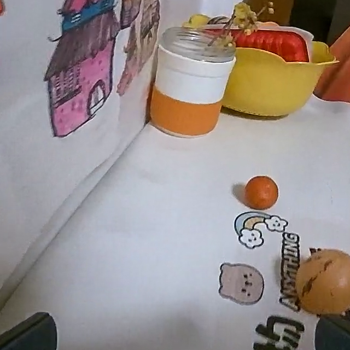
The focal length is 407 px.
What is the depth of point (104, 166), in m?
0.349
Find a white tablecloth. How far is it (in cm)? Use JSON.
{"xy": [159, 189], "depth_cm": 35.4}
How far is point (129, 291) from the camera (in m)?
0.255
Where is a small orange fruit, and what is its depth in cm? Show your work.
Location: (260, 190)
Endpoints: (261, 175), (261, 210)
Size in pixels = 210 - 175 = 35 px
Actual size: about 3.0 cm
Distance = focal length * actual size / size in pixels = 407 * 3.0 / 35 = 34.9 cm
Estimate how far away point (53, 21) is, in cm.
18.6
